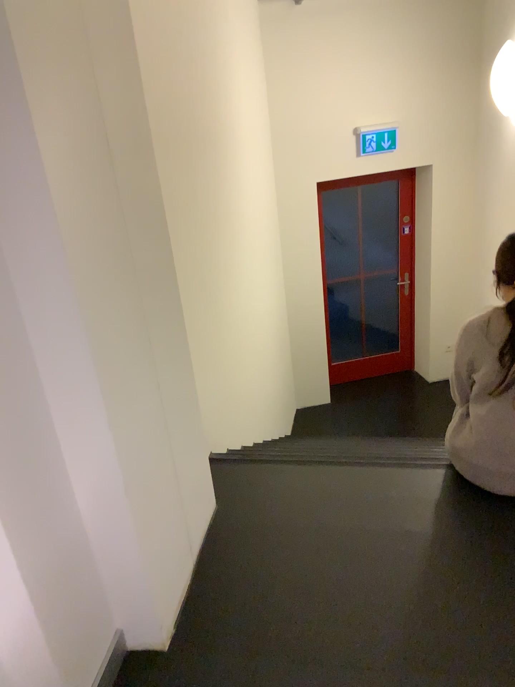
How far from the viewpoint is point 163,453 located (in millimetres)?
1578

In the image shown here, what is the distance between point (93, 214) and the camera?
47.1 inches

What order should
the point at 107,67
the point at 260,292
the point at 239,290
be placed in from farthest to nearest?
the point at 260,292 > the point at 239,290 > the point at 107,67

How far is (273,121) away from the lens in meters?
4.45

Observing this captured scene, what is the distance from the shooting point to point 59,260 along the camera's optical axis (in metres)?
1.11

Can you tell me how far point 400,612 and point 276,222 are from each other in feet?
11.5

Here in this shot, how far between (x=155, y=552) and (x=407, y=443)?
46.0 inches

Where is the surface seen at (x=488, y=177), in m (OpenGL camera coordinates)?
(1.79, 1.23, -4.39)

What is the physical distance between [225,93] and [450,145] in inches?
93.5

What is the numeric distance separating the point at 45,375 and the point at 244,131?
274 cm

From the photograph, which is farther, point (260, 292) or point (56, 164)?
point (260, 292)

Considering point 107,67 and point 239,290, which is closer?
point 107,67

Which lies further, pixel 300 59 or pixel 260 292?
pixel 300 59

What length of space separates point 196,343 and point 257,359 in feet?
4.63

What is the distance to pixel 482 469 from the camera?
1.87m

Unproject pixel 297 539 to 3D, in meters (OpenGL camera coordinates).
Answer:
(0.13, -0.66, -1.85)

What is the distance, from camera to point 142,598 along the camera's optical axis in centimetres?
147

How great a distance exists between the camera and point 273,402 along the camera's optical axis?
4184 mm

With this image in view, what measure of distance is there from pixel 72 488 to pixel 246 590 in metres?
0.66

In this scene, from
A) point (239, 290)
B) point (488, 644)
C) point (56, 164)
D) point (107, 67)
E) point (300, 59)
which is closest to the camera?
point (56, 164)

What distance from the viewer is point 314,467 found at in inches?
87.0

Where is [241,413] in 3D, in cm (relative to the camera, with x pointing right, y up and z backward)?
(-8, -43, -316)

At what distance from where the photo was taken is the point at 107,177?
1.28 meters
